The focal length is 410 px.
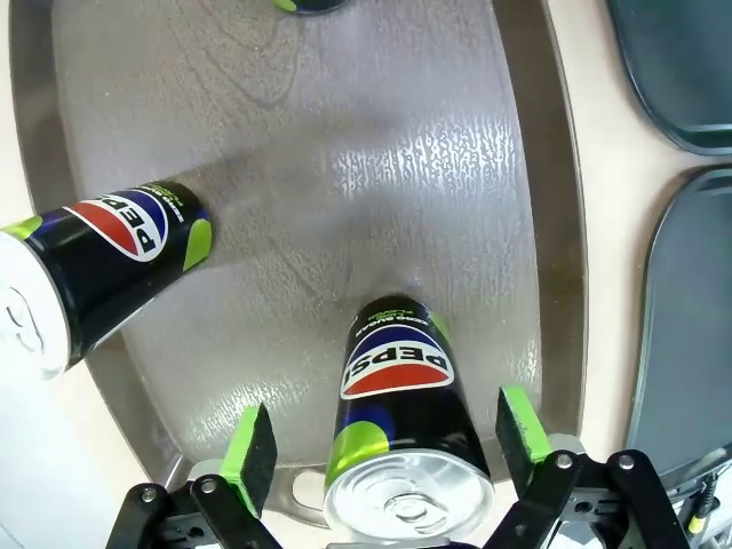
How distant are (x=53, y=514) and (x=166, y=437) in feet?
0.997

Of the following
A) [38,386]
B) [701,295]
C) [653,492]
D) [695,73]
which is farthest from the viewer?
[38,386]

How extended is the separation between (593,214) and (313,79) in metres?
0.159

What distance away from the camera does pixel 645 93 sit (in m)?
0.173

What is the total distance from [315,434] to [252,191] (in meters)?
0.151

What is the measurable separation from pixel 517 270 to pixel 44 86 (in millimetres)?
297

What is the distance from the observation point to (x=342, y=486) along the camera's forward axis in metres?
0.109

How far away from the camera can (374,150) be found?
0.628ft

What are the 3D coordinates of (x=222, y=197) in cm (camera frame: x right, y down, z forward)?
(-7.3, -4.2, 20.1)

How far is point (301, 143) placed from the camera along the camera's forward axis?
0.191 m

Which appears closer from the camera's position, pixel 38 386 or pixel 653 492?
pixel 653 492

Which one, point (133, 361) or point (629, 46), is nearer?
point (629, 46)

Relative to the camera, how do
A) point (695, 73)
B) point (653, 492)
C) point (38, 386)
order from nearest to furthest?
point (653, 492) < point (695, 73) < point (38, 386)

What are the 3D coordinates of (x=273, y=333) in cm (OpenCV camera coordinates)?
(-5.1, 3.0, 22.5)

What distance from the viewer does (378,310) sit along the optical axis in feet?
0.645

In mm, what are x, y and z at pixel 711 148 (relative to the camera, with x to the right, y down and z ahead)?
(207, -79, 176)

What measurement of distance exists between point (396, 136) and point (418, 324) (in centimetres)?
8.8

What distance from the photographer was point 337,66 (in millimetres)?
179

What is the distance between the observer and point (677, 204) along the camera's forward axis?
0.617 feet

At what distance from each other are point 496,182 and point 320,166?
0.086 metres

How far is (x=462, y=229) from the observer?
20.2 cm

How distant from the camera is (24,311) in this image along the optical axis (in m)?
0.097

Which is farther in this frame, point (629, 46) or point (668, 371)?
point (668, 371)
